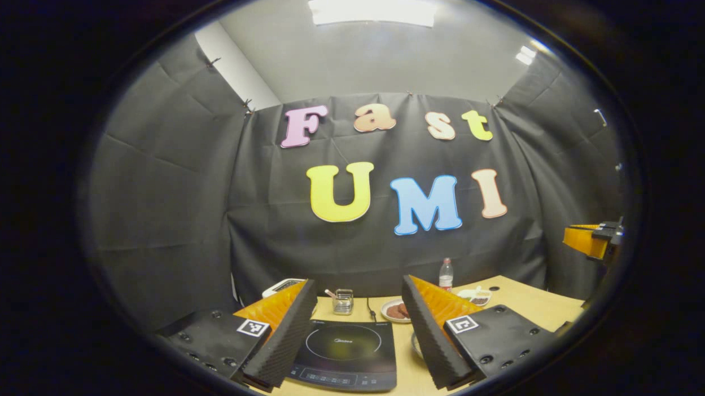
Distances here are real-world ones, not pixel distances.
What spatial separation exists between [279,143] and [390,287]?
1163 mm

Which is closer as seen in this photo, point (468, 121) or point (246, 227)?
point (246, 227)

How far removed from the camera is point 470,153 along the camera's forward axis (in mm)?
949

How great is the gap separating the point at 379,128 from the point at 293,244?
0.91m

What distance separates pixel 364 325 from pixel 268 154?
112.3cm

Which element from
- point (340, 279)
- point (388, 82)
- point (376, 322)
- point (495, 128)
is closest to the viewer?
point (376, 322)

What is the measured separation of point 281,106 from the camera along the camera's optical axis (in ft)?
3.85

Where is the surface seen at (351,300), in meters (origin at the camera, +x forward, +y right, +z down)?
(0.678, -0.006, 0.512)

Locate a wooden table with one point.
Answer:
(534, 303)

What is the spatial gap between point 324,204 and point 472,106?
146.3 cm

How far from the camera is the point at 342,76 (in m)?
2.12

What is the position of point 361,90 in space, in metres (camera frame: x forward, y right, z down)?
(2.383, 0.139, -1.933)

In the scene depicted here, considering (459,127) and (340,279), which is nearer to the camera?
(340,279)

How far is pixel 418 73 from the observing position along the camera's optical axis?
1.85 metres

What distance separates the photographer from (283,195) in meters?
0.94

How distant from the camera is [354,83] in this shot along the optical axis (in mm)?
2247

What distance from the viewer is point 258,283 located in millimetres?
834

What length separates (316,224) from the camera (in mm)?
902
